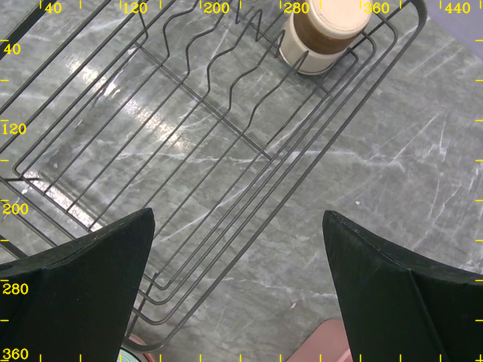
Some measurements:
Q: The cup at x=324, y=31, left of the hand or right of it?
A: Right.
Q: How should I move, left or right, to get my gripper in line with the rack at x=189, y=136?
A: Left.
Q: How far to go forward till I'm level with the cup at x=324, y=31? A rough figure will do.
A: 0.20 metres.
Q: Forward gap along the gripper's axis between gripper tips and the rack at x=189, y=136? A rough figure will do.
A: 0.19 metres.
